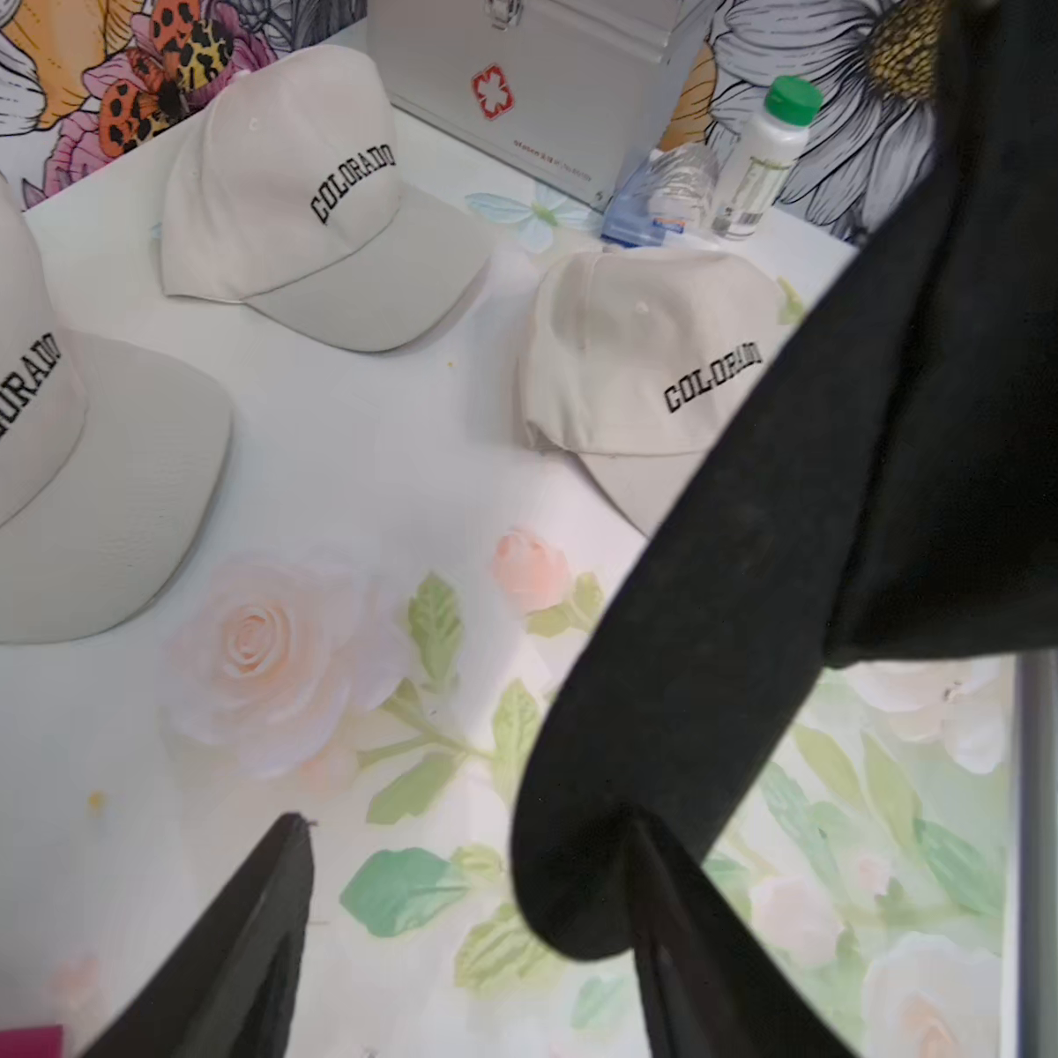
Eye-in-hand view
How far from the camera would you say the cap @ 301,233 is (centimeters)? ~40.4 centimetres
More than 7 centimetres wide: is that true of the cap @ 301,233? yes
